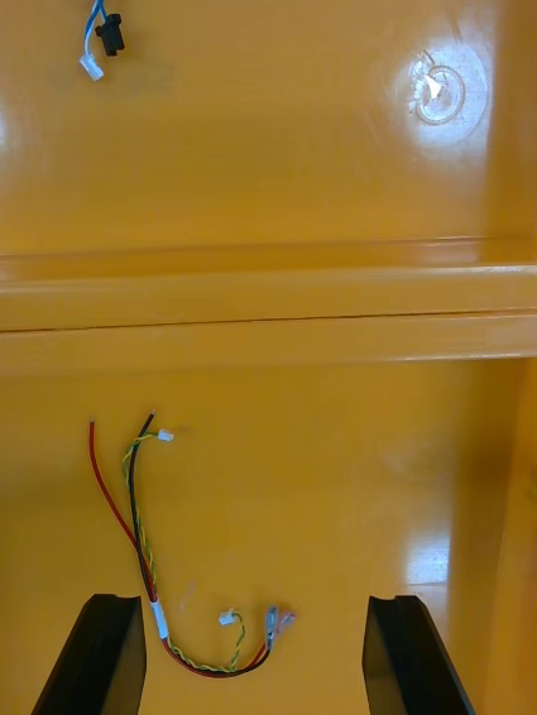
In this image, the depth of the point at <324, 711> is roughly 0.279 metres.
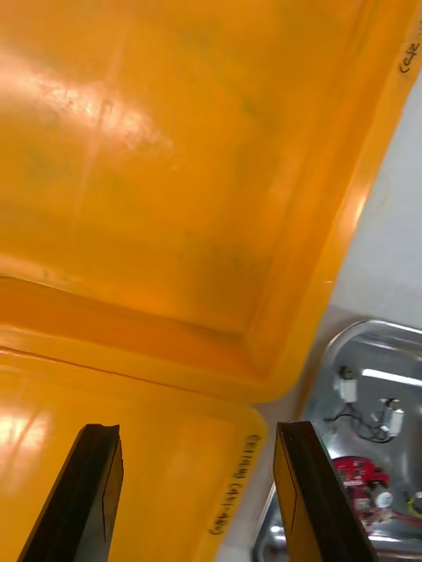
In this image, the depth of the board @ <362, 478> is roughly 0.326 metres.
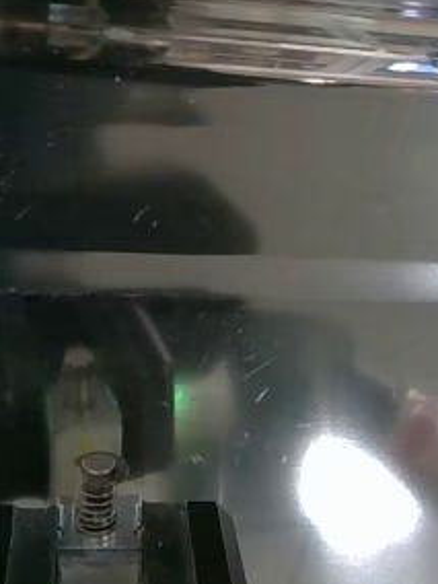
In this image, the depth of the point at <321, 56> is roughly 0.095 metres.
